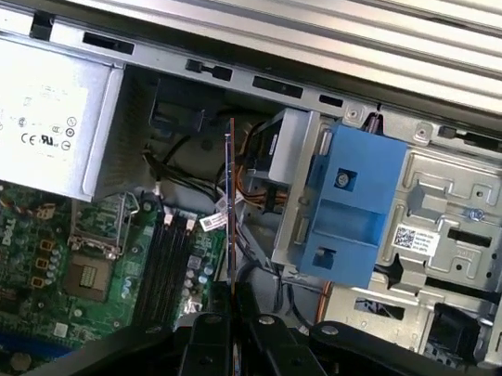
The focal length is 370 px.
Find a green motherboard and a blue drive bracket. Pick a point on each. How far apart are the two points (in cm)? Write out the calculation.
Green motherboard: at (41, 293), depth ≈ 35.1 cm
Blue drive bracket: at (354, 179), depth ≈ 19.5 cm
Offset across the image ≈ 26.2 cm
Depth offset = 35.1 - 19.5 = 15.6 cm
Distance = sqrt(offset across the image^2 + depth offset^2) = sqrt(26.2^2 + 15.6^2) = 30.5 cm
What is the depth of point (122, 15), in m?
0.187
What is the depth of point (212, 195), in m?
0.341
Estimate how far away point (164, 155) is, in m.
0.352
